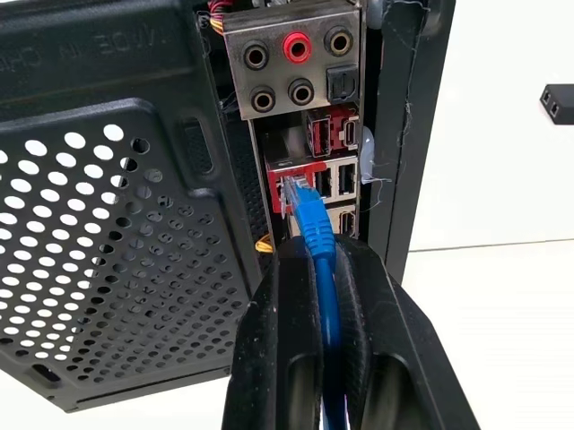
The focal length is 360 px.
am i right that the black computer tower at (117,224) is further from camera than the spot at (43,330)
(A) No
(B) Yes
Answer: A
Estimate how far the spot at (328,225) lies from the port at (276,190) in the physical scene.
(A) 0.8 cm
(B) 3.3 cm
(C) 1.6 cm
(D) 0.4 cm
Answer: B
How much distance separates the camera from the port at (276,190)?
(A) 7.7 cm
(B) 11.8 cm
(C) 18.2 cm
Answer: B
Is the spot at (90,116) or the spot at (81,279) the nearer one?
(A) the spot at (90,116)
(B) the spot at (81,279)
Answer: A
Checking: how far is the spot at (328,225) from my camera right now?
(A) 5.0 cm
(B) 9.0 cm
Answer: B
